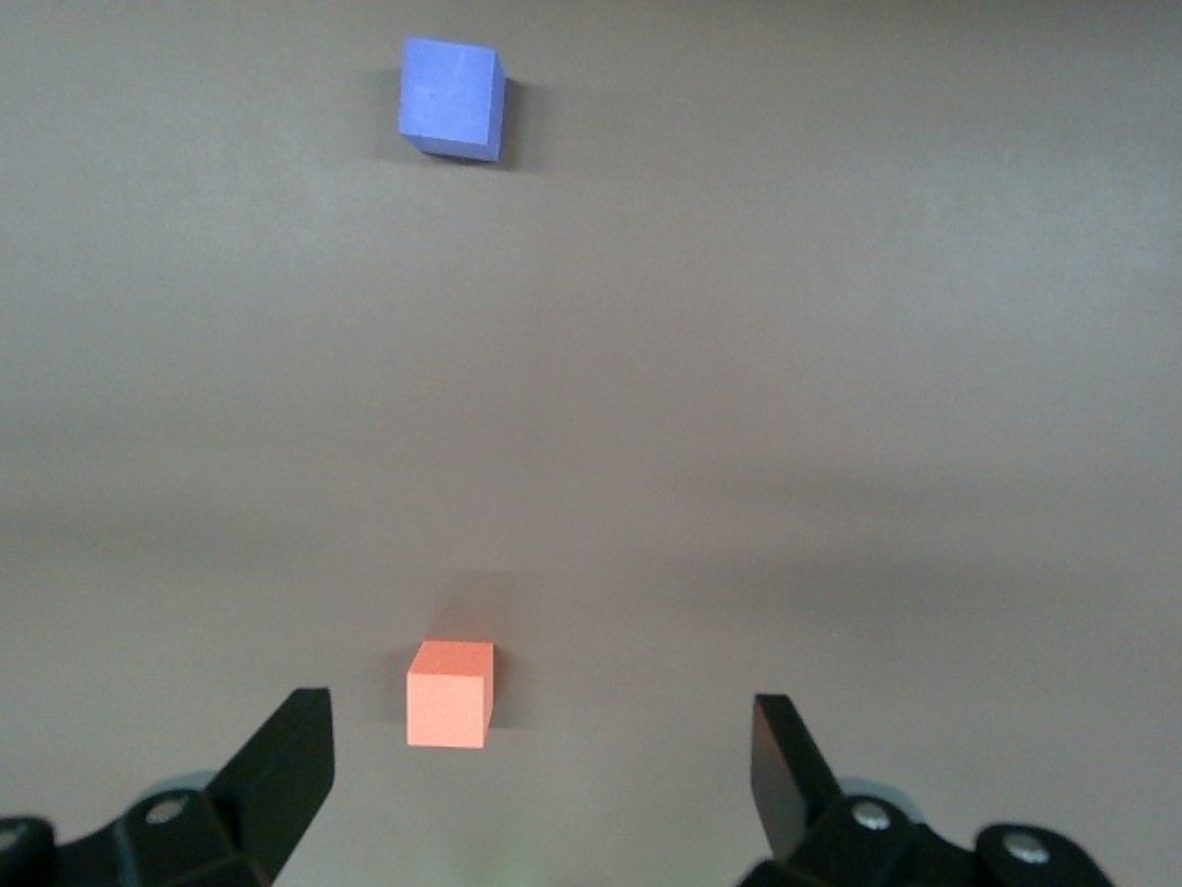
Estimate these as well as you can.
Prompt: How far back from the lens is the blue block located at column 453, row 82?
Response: 46.6 centimetres

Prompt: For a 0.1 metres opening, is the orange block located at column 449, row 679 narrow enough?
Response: Yes

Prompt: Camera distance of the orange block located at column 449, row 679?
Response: 55.8 centimetres

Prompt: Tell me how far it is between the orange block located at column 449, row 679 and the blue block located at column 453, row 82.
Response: 43.1 centimetres

